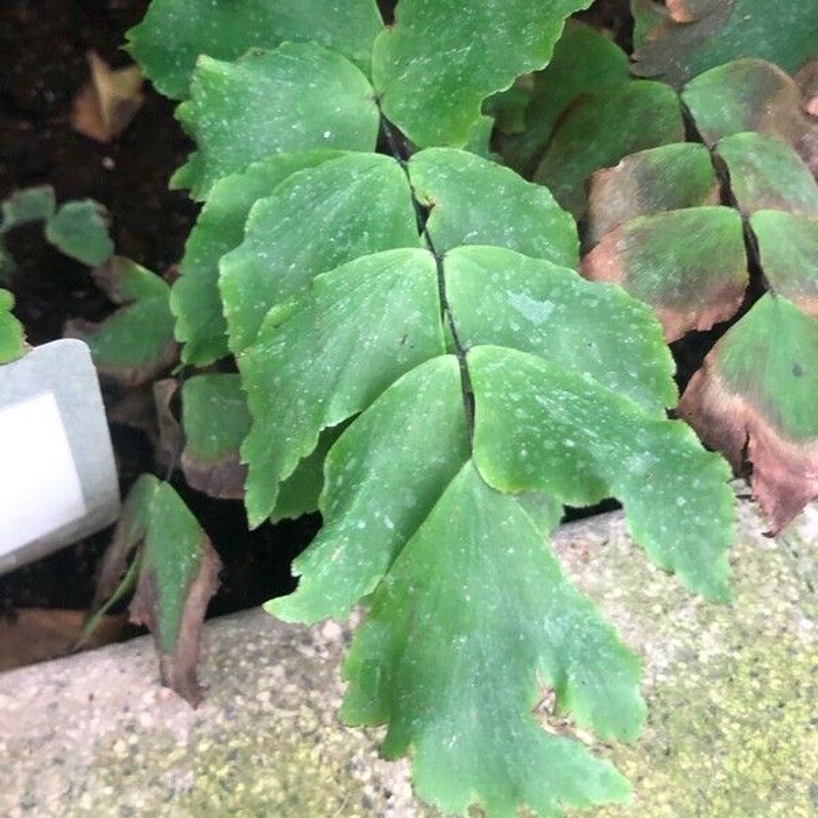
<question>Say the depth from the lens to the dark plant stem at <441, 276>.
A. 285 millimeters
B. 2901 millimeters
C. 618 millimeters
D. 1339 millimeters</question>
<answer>A</answer>
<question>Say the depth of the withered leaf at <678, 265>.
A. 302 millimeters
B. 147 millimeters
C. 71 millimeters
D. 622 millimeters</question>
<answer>A</answer>
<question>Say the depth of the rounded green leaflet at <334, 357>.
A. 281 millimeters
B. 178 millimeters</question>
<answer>A</answer>
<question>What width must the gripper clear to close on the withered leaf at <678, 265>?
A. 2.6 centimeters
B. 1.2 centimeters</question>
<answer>A</answer>
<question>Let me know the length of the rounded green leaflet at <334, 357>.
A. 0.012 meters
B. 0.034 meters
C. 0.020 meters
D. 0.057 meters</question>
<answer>D</answer>
